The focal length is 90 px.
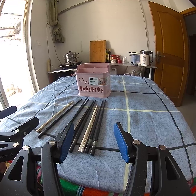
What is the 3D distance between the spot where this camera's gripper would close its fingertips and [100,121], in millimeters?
137

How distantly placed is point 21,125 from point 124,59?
5.556 ft

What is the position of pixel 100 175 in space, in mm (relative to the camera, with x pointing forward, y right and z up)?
(123, 7, -136)

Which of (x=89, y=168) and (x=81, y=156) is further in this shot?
(x=81, y=156)

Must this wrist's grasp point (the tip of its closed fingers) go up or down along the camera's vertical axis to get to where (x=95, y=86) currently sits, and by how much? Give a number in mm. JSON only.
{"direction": "up", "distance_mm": 89}

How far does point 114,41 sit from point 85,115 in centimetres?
167.0

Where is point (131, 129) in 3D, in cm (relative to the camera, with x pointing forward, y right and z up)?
(22.5, 9.0, -8.1)

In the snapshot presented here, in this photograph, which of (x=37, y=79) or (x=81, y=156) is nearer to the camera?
(x=81, y=156)

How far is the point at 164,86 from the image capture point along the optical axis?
1.31 m

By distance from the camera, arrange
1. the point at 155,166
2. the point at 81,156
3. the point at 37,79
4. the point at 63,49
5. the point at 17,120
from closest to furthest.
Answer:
the point at 155,166 → the point at 81,156 → the point at 17,120 → the point at 37,79 → the point at 63,49

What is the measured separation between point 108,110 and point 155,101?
20.9 cm

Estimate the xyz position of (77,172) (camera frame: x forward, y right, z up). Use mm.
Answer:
(127, -35, -137)

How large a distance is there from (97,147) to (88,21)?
2.02m

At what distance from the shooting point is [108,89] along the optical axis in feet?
1.35

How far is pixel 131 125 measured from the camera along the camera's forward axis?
239mm

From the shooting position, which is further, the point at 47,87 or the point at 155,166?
the point at 47,87

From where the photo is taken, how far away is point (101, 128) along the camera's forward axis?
0.788 feet

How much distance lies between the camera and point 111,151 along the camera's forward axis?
17.1 centimetres

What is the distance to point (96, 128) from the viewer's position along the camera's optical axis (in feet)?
0.79

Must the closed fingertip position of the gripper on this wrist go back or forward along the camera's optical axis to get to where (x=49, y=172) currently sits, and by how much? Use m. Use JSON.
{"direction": "back", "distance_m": 0.090}

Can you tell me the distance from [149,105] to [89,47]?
1.69 metres

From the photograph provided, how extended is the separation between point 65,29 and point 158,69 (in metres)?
1.94

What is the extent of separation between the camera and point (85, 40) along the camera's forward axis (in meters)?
1.57

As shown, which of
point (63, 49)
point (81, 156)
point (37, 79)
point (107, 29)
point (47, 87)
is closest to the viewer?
point (81, 156)

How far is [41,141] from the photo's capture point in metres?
0.19

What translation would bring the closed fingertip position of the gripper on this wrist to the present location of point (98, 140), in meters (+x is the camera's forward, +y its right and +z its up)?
(0.077, 0.006, -0.058)

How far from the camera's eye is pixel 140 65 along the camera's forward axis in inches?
49.07
